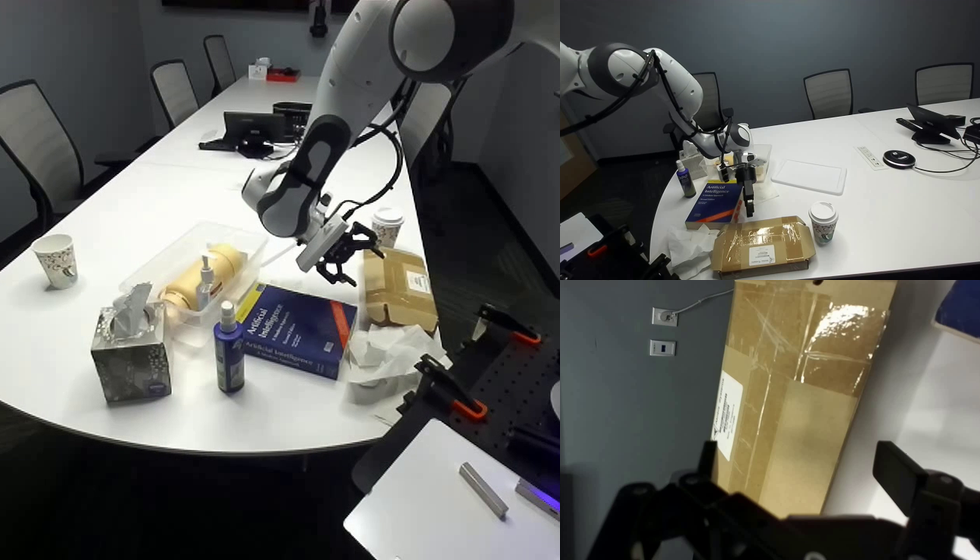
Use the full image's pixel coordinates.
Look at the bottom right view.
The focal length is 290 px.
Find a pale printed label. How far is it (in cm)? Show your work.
Position in the image: (727, 415)
Opposite edges: (720, 451), (733, 377)
Apparent size = sqrt((733 - 720)^2 + (451 - 377)^2) = 75 px
Physical size ≈ 7.0 cm
Distance = focal length * physical size / apparent size = 290 * 7.0 / 75 = 27.1 cm
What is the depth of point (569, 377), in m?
1.147
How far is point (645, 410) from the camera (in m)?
1.379
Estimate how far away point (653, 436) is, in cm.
145.3
